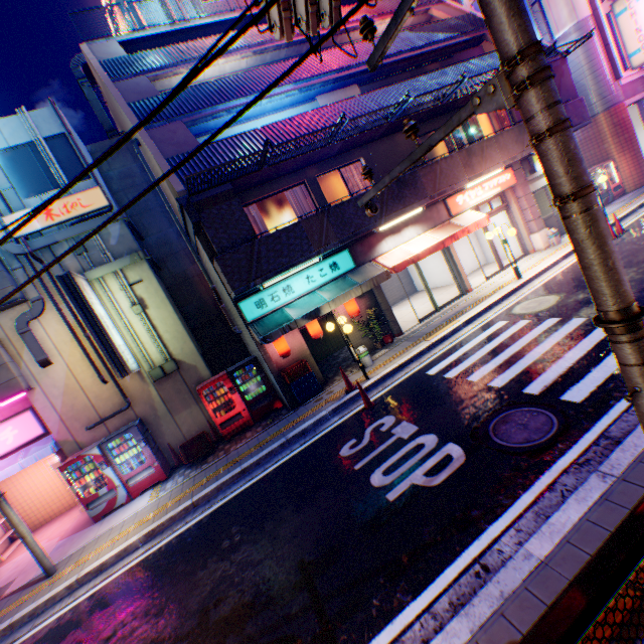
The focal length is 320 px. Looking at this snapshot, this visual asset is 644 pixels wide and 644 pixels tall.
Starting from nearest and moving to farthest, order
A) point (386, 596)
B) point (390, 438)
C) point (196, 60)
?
point (386, 596), point (390, 438), point (196, 60)

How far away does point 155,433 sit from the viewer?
442 inches

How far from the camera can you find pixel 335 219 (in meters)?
10.5

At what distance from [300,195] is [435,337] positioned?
7008mm

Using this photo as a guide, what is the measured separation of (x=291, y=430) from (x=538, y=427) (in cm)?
621

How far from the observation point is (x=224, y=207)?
9492mm

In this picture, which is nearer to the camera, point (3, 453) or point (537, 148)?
point (537, 148)

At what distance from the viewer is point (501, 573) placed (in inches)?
132

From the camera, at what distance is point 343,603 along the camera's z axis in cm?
407

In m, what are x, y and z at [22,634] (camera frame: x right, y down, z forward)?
(-6.20, 6.47, 6.67)

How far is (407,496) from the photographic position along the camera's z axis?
521 cm

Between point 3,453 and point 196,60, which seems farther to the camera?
point 196,60

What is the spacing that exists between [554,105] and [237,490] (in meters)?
8.91

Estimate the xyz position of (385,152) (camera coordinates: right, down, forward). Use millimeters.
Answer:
(2521, -6689, 12703)

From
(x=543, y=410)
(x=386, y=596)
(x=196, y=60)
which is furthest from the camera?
(x=196, y=60)

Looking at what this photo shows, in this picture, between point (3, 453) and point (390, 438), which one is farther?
point (3, 453)

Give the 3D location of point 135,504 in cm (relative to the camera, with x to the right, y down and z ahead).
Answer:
(-564, 552, 973)

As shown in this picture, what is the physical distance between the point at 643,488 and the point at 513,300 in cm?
882

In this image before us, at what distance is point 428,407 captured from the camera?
743 cm

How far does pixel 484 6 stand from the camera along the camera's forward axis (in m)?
1.98

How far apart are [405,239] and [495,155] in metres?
4.99

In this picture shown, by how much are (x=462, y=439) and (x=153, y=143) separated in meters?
11.8

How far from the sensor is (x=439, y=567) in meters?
3.93
